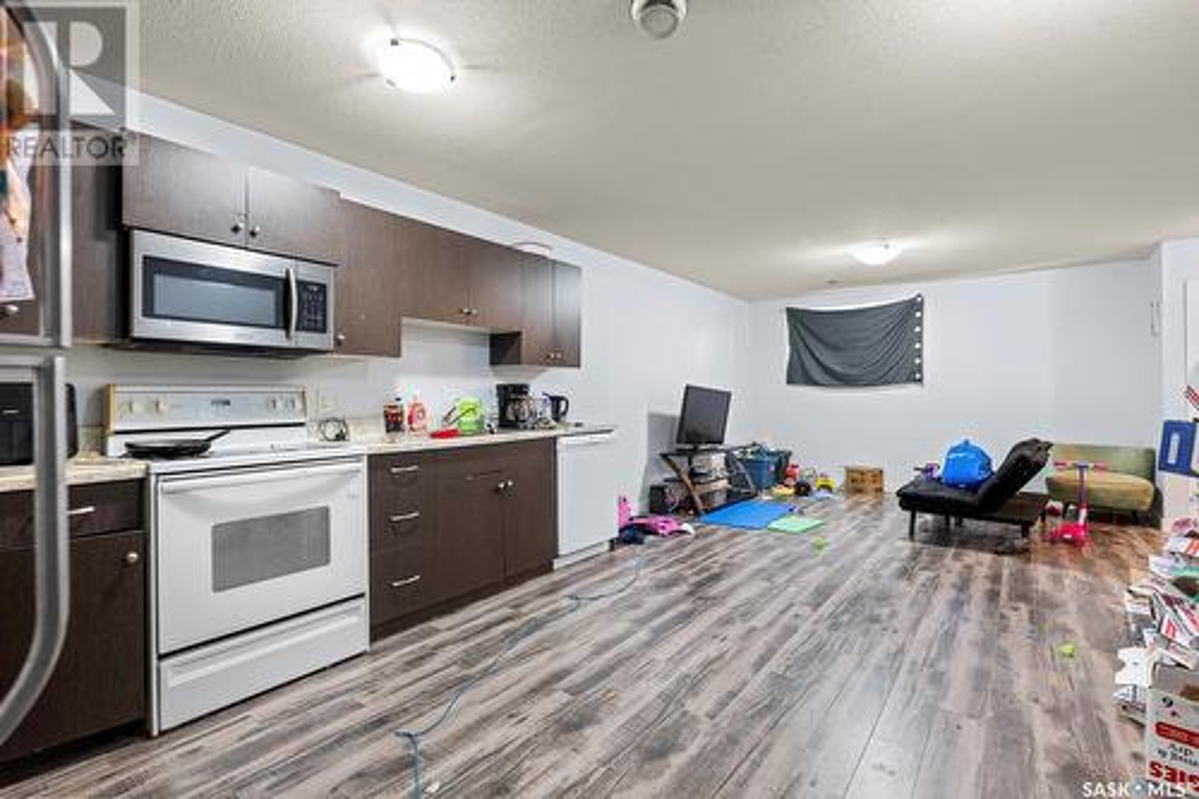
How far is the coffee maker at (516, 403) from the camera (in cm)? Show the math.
Edges: (514, 383), (514, 429)
Actual size ≈ 32.6 cm
Size in the image = 429 - 383 = 46 px
Focal length ≈ 570 px
Depth = focal length * actual size / size in the image = 570 * 32.6 / 46 = 404.0 cm
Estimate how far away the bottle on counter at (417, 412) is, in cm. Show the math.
Edges: (418, 392), (418, 433)
Actual size ≈ 24.1 cm
Size in the image = 433 - 392 = 41 px
Depth = focal length * actual size / size in the image = 570 * 24.1 / 41 = 335.0 cm
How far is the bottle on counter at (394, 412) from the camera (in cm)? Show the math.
Edges: (395, 394), (397, 434)
Actual size ≈ 22.5 cm
Size in the image = sqrt((397 - 395)^2 + (434 - 394)^2) = 40 px
Depth = focal length * actual size / size in the image = 570 * 22.5 / 40 = 320.6 cm
